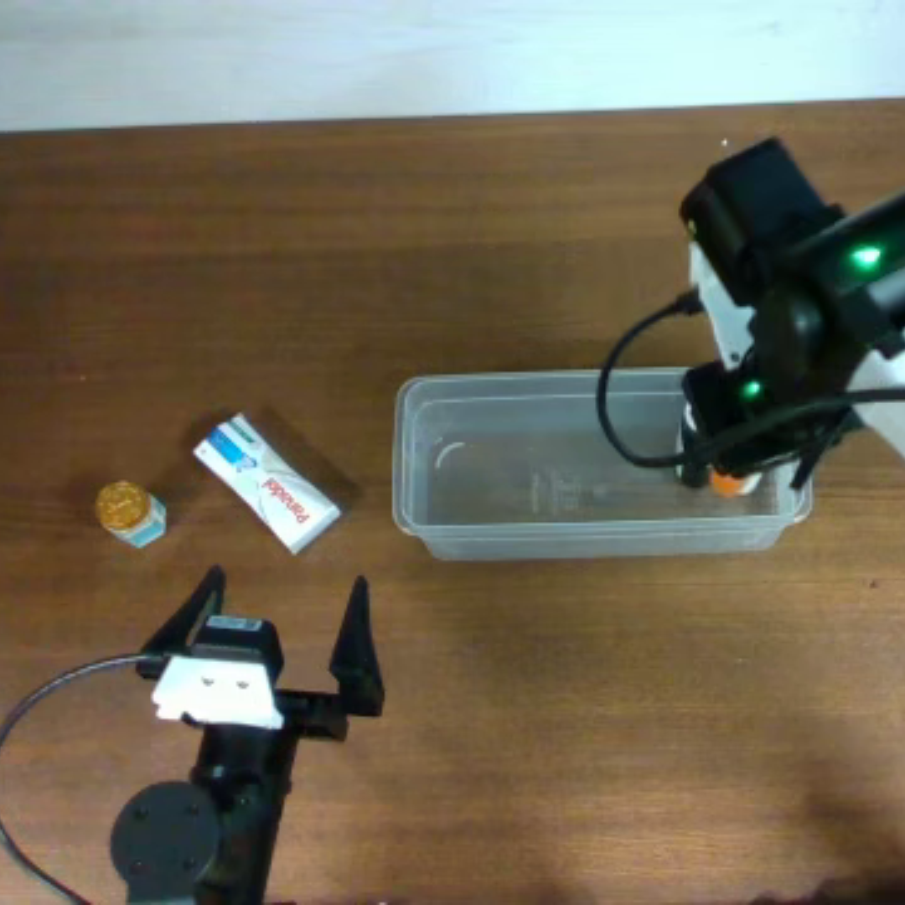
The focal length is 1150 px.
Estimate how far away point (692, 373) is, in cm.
65.9
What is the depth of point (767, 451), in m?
0.650
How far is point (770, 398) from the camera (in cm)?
61.1
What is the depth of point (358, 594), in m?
0.742
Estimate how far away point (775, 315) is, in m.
0.505
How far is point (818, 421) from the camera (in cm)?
62.1
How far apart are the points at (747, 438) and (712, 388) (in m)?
0.035
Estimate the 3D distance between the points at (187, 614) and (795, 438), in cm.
39.7
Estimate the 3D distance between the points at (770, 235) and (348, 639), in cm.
36.2
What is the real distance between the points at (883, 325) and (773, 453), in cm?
18.5
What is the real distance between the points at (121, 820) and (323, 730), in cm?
14.0
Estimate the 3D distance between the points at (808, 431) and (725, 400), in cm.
5.1
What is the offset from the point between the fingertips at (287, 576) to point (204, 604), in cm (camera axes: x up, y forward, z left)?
-1.6, -1.5, 5.0
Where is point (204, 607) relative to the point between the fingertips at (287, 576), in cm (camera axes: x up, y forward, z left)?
-1.8, -1.4, 5.0
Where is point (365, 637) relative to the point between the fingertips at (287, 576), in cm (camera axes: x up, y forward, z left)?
-3.8, -1.1, -5.4
